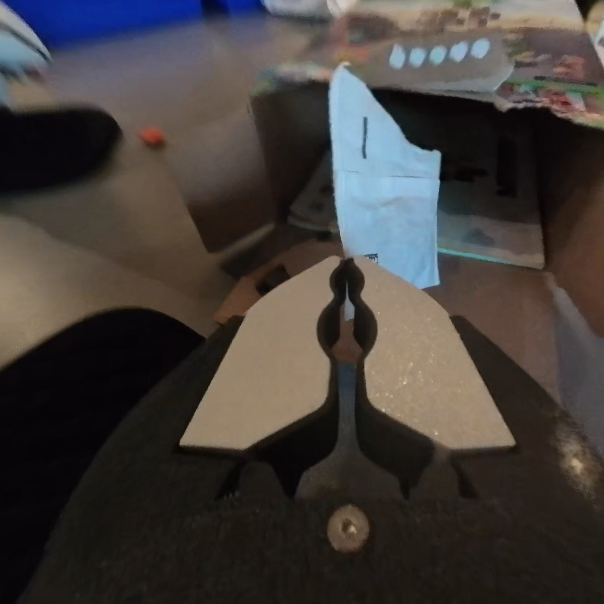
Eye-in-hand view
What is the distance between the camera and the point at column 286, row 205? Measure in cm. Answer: About 26.4cm from the camera.
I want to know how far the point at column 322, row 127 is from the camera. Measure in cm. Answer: 27.8cm.
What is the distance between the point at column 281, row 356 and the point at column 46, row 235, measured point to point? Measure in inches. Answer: Straight line: 10.9in.
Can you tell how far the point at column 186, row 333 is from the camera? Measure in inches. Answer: The depth is 7.7in.
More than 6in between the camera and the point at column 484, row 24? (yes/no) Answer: Yes.
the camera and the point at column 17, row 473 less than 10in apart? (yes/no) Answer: Yes.
